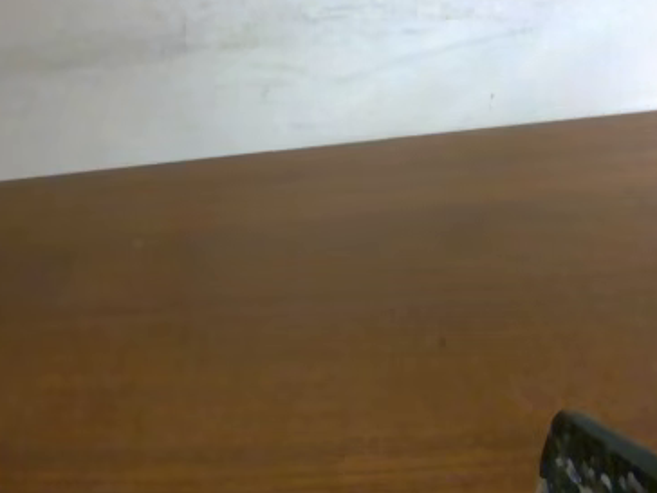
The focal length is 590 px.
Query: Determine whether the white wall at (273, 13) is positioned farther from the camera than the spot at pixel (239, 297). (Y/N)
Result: Y
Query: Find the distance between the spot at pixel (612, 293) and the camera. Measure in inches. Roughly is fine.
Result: approx. 15 in
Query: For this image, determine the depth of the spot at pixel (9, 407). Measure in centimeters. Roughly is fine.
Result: approx. 34 cm
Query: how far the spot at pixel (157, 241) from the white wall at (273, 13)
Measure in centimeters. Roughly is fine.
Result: approx. 24 cm
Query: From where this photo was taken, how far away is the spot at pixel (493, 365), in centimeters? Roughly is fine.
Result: approx. 34 cm
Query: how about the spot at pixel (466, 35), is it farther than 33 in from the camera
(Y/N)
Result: N
